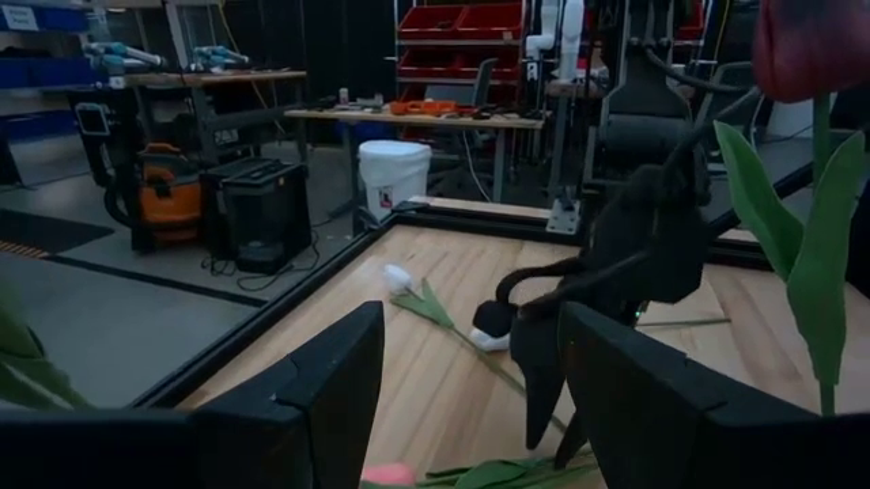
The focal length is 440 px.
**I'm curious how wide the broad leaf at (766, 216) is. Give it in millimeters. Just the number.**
17

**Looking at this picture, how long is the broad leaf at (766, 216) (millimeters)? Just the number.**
60

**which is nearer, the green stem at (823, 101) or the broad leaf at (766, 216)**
green stem

